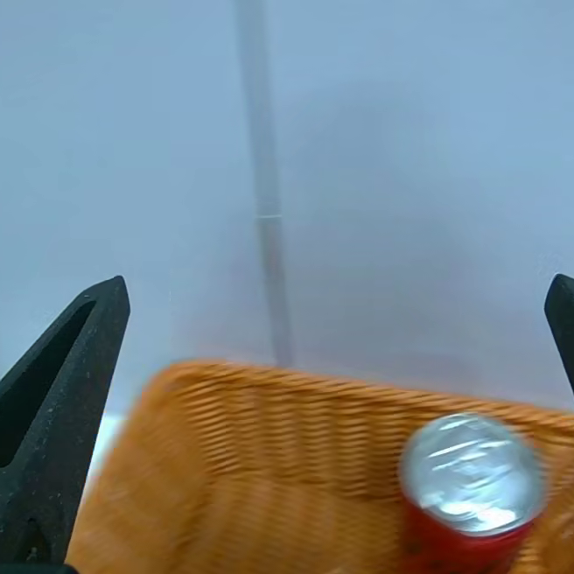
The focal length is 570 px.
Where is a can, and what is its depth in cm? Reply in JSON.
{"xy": [470, 471], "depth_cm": 24.1}
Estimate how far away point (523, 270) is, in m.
0.29
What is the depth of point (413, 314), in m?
0.33
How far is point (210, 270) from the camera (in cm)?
34.5
